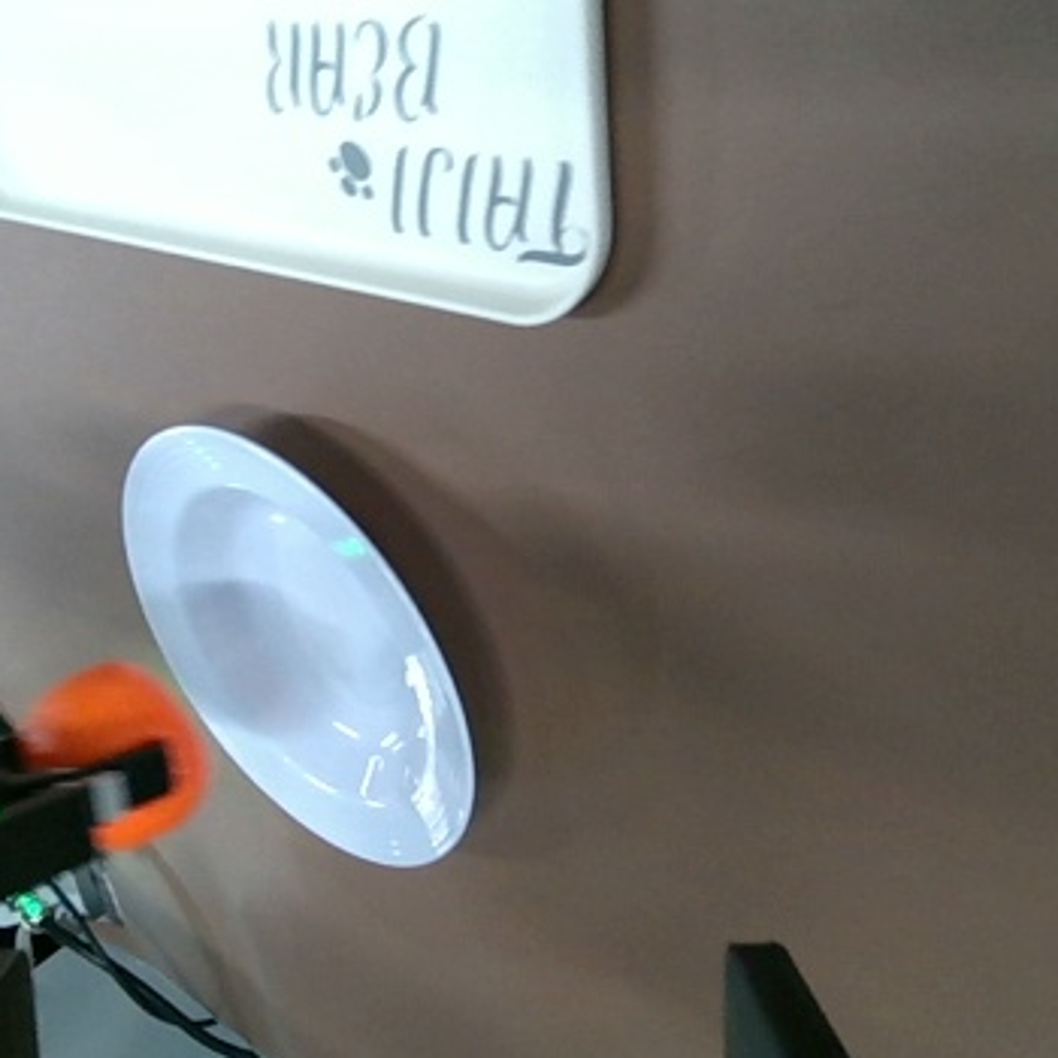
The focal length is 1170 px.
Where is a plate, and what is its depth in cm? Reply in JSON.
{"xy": [297, 642], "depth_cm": 54.8}
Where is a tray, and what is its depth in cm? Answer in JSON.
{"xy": [246, 19], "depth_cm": 38.9}
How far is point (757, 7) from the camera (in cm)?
27.4
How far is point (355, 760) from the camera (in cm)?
54.5
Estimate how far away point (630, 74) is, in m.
0.304
